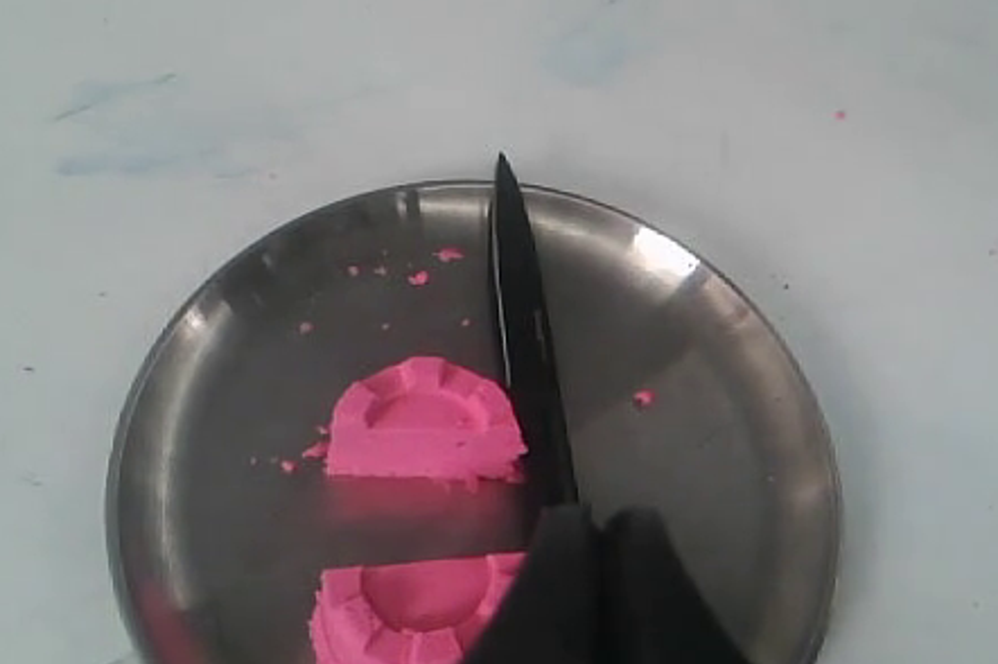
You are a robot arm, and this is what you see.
Measured left/right from the fingertips, the plate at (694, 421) sits 0.041 metres right.
The off-center distance of the blade from the gripper centerline is 0.026 metres left.
Along the gripper's pointing direction, the plate lies ahead of the fingertips by 0.299 metres.
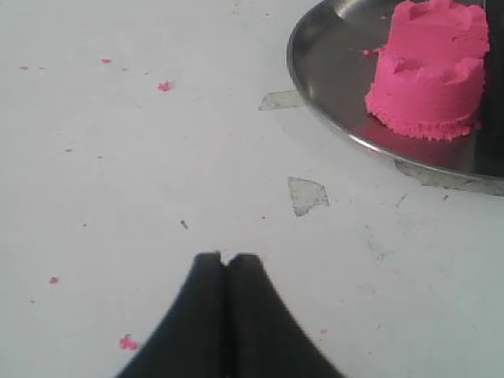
Measured left/right from the fingertips, the black knife sits 0.170 metres right.
The off-center distance of the plate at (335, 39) from the gripper centerline is 0.090 metres right.
Along the gripper's pointing direction, the plate lies ahead of the fingertips by 0.369 metres.
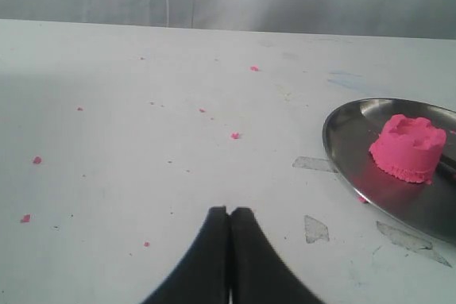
Measured left/right from the fingertips, the plate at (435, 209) sits 0.201 metres right.
Along the gripper's pointing direction, the plate lies ahead of the fingertips by 0.230 metres.
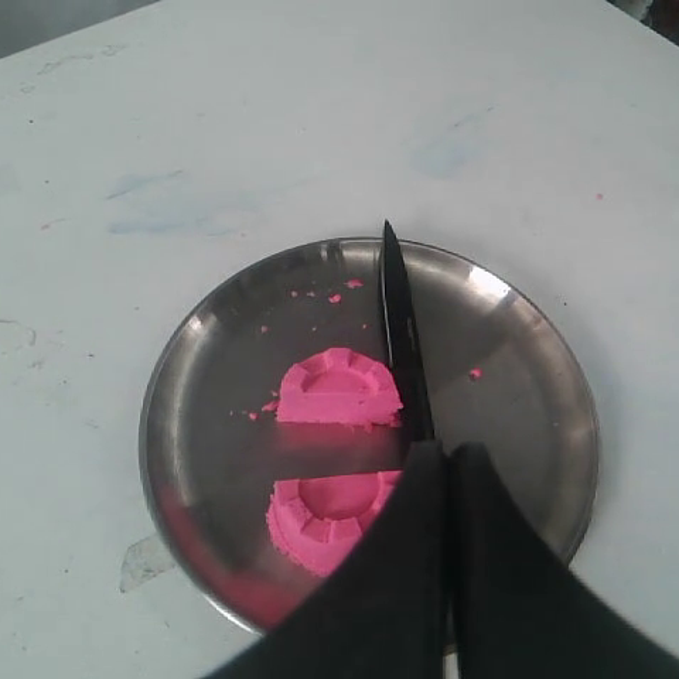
Measured left/right from the fingertips, the blade sits 0.026 metres left.
Along the gripper's pointing direction, the blade lies ahead of the fingertips by 0.311 metres.
